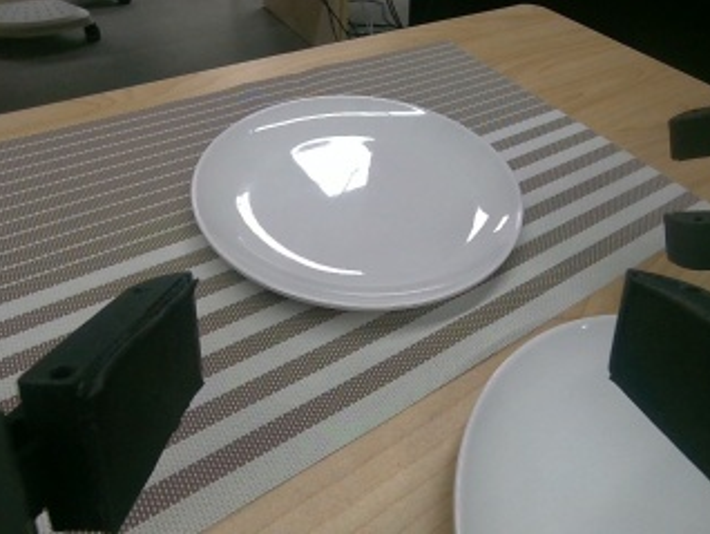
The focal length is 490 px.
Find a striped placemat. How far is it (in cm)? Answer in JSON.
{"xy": [48, 222], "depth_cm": 28.2}
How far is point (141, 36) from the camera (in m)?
1.722
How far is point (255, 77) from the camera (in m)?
0.414
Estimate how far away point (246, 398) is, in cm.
21.8
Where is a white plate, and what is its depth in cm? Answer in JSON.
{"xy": [358, 197], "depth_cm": 31.1}
